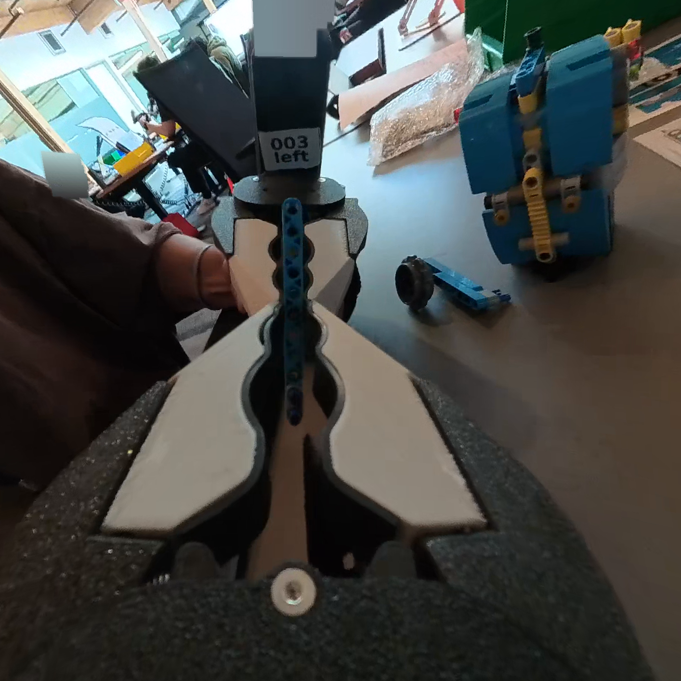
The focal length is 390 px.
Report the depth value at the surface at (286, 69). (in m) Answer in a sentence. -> In camera coordinates, the surface at (286, 69) has a depth of 0.209 m.
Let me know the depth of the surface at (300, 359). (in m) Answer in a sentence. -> The z-distance from the camera to the surface at (300, 359) is 0.147 m.
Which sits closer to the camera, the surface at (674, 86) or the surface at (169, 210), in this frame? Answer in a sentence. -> Measured from the camera, the closer of the surface at (674, 86) and the surface at (169, 210) is the surface at (674, 86).
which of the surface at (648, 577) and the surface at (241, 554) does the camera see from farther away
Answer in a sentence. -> Ranking the surface at (648, 577) and the surface at (241, 554) by depth, the farther comes out as the surface at (241, 554).
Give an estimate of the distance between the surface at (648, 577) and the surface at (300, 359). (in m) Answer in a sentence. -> In the real scene, the surface at (648, 577) and the surface at (300, 359) are separated by 0.146 m, point to point.
